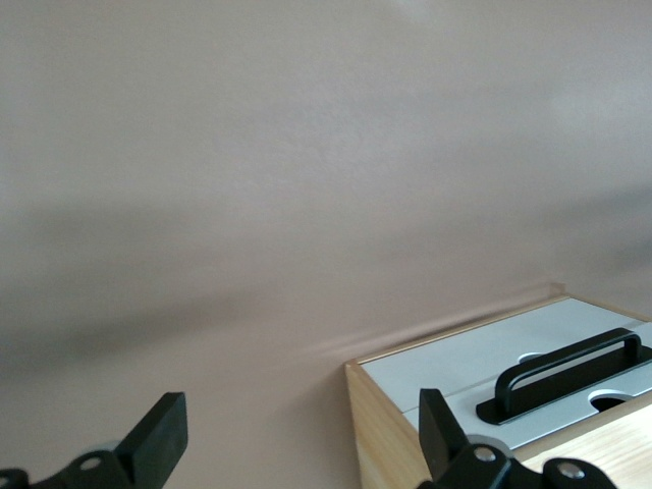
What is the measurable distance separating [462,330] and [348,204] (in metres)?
0.22

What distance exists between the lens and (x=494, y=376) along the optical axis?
39.8 centimetres

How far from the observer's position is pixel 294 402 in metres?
0.45

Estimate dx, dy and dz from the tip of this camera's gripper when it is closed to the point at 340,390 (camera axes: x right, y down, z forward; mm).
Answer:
(24, 107, 306)

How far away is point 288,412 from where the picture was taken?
0.45 meters

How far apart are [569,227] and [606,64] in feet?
0.70

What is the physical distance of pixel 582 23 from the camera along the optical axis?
1.571 ft

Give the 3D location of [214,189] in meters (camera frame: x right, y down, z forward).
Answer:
(-0.110, -0.056, 0.377)

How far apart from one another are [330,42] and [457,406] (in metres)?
0.37

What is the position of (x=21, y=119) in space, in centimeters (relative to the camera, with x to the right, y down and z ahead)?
(-24.8, -10.4, 31.6)

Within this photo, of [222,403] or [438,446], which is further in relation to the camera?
[222,403]

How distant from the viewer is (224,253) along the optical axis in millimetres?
392

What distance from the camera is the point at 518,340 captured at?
0.46 meters

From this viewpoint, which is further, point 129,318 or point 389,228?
point 389,228

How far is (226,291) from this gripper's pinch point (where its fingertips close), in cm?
25.5

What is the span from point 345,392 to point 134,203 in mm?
313

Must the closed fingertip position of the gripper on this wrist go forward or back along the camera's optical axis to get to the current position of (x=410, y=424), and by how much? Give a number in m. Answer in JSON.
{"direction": "forward", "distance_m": 0.182}

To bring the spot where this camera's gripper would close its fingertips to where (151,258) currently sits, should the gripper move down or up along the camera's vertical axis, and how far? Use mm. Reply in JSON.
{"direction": "up", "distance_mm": 53}

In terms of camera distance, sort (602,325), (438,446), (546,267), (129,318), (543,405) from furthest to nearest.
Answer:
(546,267)
(602,325)
(129,318)
(543,405)
(438,446)

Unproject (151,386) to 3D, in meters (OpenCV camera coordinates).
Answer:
(-0.178, 0.137, 0.391)

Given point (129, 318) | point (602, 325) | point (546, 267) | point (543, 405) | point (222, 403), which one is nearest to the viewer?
point (543, 405)

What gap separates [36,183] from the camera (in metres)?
0.33

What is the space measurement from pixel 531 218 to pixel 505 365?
20.7 centimetres

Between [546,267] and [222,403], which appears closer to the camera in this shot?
[222,403]

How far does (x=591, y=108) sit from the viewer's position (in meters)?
0.51

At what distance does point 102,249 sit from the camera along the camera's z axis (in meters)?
0.35

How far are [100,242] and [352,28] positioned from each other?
0.32 m
